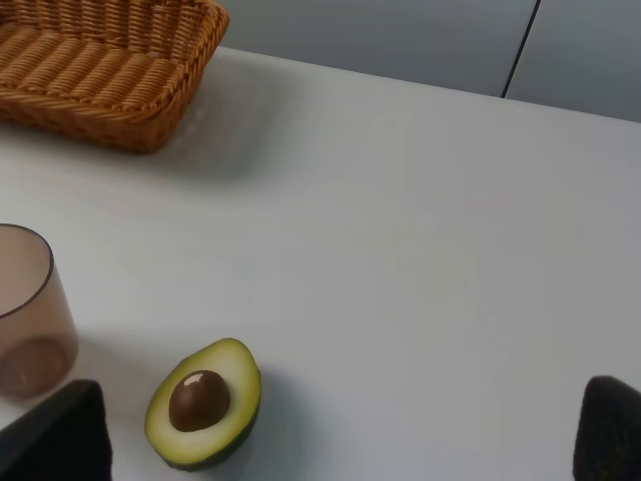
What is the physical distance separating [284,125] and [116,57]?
7.14 inches

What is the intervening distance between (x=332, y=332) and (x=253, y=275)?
0.248ft

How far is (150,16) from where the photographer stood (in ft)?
1.98

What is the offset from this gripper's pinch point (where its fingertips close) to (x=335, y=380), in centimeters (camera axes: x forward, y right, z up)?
(29.5, 0.6, -6.4)

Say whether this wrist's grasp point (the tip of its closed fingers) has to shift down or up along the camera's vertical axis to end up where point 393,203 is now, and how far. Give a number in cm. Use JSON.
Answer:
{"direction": "up", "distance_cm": 6.4}

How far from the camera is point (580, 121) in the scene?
645 mm

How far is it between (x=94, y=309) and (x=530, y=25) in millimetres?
540

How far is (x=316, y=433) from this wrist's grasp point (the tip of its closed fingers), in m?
0.28

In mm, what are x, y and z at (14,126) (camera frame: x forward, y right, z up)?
(537, -268, 101)

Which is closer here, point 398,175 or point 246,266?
point 246,266

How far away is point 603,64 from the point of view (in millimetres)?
694

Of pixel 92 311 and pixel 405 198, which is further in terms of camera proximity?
pixel 405 198

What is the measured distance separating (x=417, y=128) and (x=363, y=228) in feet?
0.50

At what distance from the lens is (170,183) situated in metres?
0.52

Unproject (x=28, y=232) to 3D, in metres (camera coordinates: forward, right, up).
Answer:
(0.343, -0.164, 0.005)

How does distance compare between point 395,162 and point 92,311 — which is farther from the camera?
point 395,162

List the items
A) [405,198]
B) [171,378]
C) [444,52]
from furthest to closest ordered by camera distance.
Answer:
1. [444,52]
2. [405,198]
3. [171,378]

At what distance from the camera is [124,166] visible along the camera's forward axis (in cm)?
52.3

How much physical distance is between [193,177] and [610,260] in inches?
14.16

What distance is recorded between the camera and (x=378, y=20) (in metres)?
0.69

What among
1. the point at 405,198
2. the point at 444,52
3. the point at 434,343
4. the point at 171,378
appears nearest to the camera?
the point at 171,378

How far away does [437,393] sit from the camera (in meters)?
0.42

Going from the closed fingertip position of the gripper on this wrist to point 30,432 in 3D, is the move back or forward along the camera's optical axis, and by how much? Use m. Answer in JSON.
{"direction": "back", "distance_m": 0.022}

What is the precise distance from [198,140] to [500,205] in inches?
10.94

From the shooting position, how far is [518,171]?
22.82 inches

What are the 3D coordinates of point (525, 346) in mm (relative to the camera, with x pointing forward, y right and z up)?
(451, 149, -76)

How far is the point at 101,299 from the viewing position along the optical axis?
0.43 m
